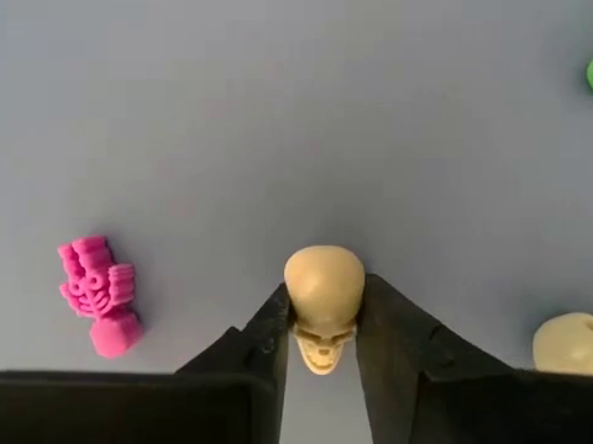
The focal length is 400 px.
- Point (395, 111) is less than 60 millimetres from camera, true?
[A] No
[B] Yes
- A
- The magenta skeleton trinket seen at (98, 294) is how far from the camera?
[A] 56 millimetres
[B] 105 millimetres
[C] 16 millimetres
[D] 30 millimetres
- B
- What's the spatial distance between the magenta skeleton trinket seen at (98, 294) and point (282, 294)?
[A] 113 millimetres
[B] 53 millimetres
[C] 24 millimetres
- B
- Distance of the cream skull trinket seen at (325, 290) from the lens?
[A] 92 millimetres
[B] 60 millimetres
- A
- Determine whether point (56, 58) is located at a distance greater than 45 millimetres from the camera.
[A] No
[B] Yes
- B
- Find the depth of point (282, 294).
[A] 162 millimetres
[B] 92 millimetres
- B
